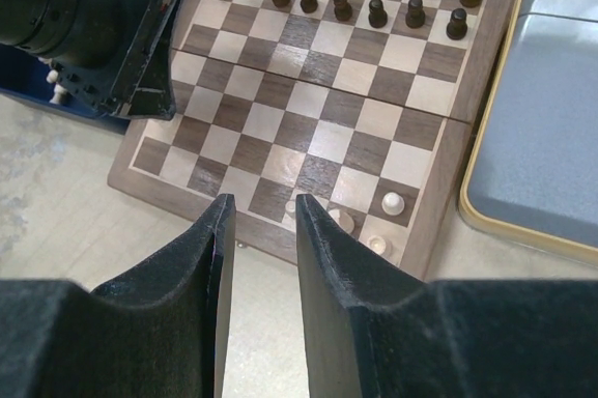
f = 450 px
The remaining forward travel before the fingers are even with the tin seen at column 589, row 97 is 0.16 m.
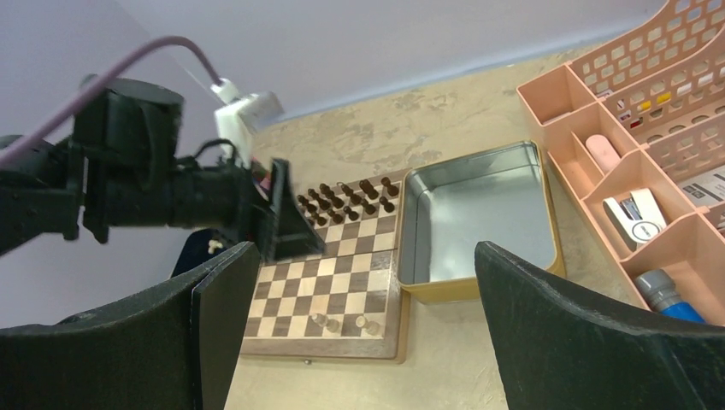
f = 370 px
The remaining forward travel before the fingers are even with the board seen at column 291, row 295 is 0.17 m.
